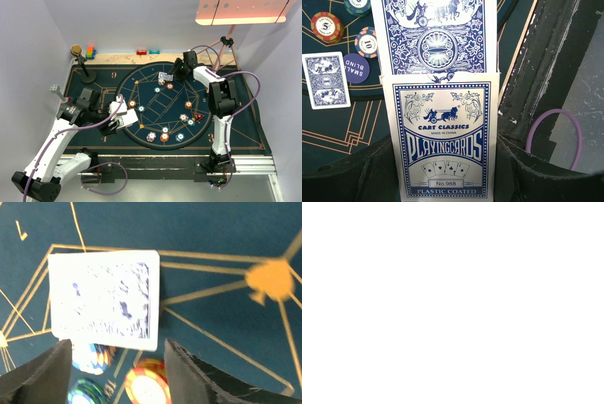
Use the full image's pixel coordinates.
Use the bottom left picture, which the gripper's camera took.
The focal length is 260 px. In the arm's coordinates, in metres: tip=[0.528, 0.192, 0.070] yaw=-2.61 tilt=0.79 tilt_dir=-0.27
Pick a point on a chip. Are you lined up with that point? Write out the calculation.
Chip: pixel (94, 359)
Where the gripper would land if it went straight down: (141, 343)
Error right in the picture ≈ -0.040 m
Error up in the picture ≈ -0.022 m
Picture right, in the arm's axes = (cos(yaw), sin(yaw)) = (cos(-2.61), sin(-2.61)) = (-0.862, -0.507)
Picture up, in the arm's axes = (-sin(yaw), cos(yaw)) = (0.507, -0.862)
Move = error right * picture right + error up * picture up = -0.040 * (-0.862, -0.507) + (-0.022) * (0.507, -0.862) = (0.023, 0.039) m
Target = tip + move = (0.528, 0.192) + (0.023, 0.039) = (0.551, 0.231) m
Length of the move = sqrt(0.023^2 + 0.039^2) = 0.045 m
Lined up (within 0.02 m)? 0.045 >= 0.02, so no
